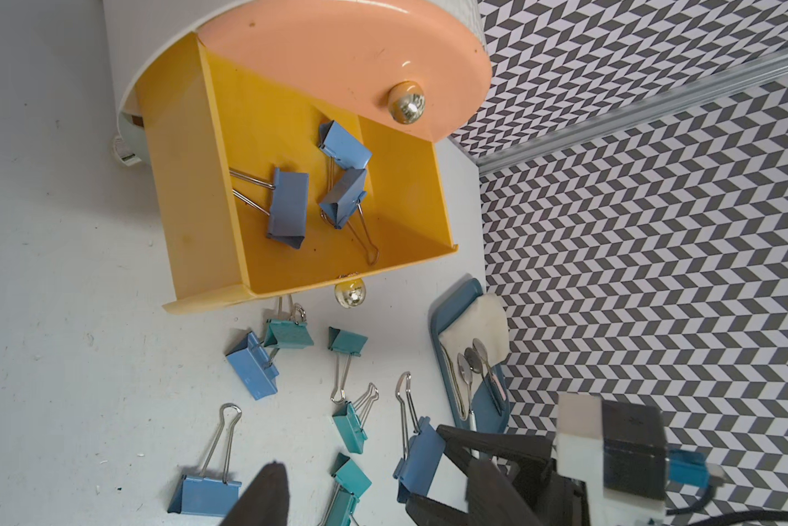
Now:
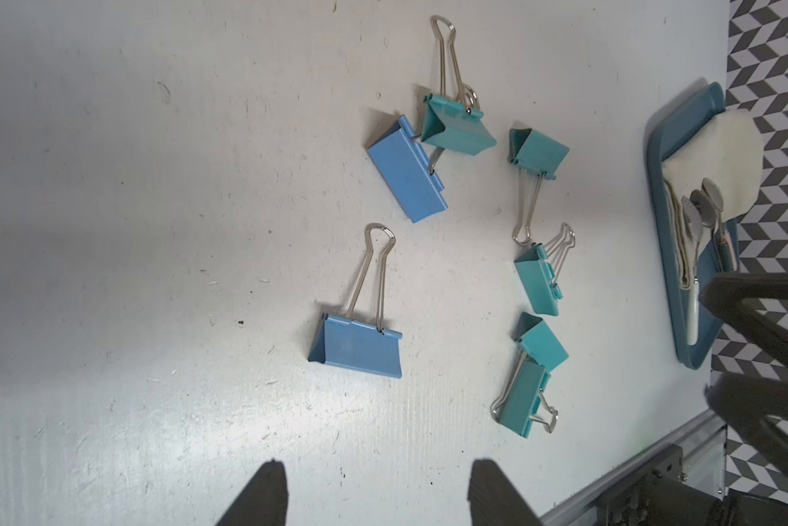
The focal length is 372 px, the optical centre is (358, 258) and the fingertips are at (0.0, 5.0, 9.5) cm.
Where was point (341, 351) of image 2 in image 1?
[194, 502]
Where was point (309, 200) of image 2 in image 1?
[181, 394]
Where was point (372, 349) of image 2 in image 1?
[218, 497]
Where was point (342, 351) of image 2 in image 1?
[195, 502]
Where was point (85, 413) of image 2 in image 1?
out of view
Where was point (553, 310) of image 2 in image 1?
[359, 449]
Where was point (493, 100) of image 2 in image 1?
[315, 310]
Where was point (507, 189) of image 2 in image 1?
[327, 365]
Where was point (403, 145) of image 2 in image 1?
[249, 353]
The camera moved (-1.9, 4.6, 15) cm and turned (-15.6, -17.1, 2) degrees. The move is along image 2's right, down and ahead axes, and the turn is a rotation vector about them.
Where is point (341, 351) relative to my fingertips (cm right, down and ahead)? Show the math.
Same point in image 1: (194, 502)
Lens distortion: small, but non-square pixels can throw off triangulation
Depth by eye: about 19.6 cm
Right of the camera: about -0.9 cm
Down from the camera: about 4.6 cm
Offset = (right, down, depth) - fingertips = (-0.9, 4.6, 19.6) - (0.0, 5.0, 9.5) = (-0.9, -0.4, 10.1) cm
Between the fingers? no
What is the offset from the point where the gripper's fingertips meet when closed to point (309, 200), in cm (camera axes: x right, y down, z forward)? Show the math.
Same point in image 1: (181, 394)
Lens distortion: small, but non-square pixels can throw off triangulation
Depth by eye: about 19.8 cm
Right of the camera: about -2.6 cm
Down from the camera: about -2.9 cm
Offset = (right, down, depth) - fingertips = (-2.6, -2.9, 19.8) - (0.0, 5.0, 9.5) = (-2.6, -7.9, 10.3) cm
Between the fingers? no
